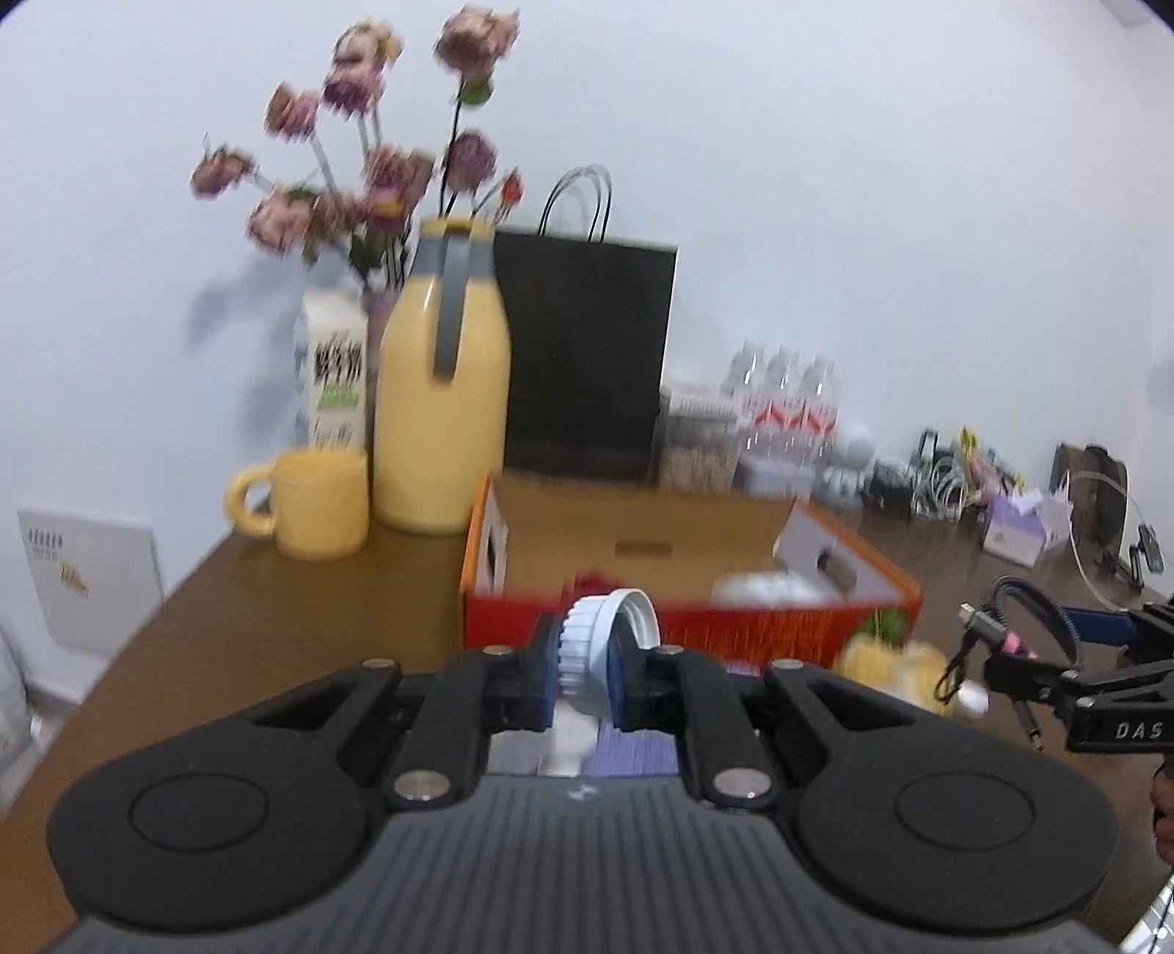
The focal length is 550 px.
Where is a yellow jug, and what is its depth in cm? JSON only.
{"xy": [442, 392], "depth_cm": 50.1}
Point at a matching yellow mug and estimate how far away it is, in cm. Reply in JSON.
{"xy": [320, 511], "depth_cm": 44.3}
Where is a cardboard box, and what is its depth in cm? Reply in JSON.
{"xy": [540, 534], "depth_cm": 53.8}
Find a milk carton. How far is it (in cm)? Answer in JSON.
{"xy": [332, 323], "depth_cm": 54.7}
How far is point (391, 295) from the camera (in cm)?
58.4
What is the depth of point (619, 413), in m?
0.68
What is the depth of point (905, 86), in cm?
65.7
